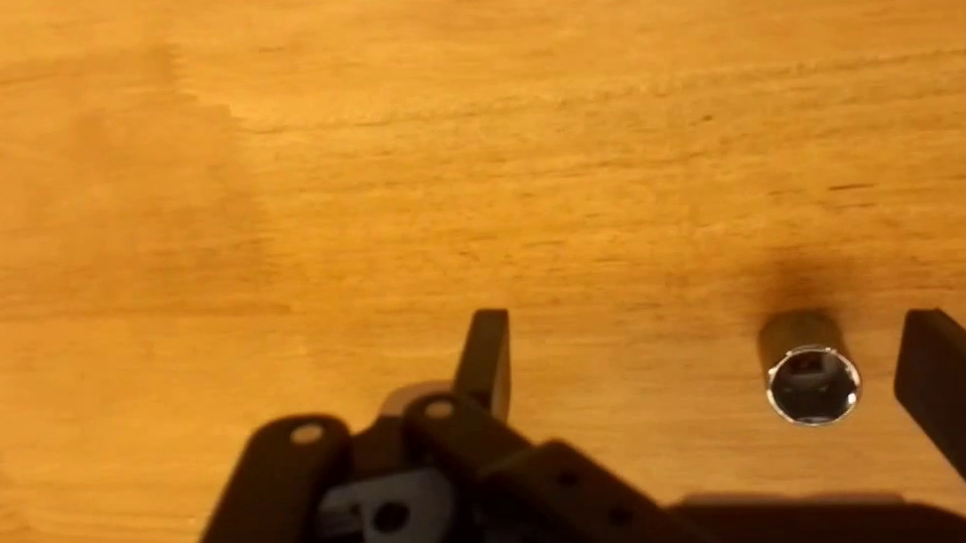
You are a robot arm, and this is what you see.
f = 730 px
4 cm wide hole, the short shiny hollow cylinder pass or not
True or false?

true

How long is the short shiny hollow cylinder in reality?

roughly 4 cm

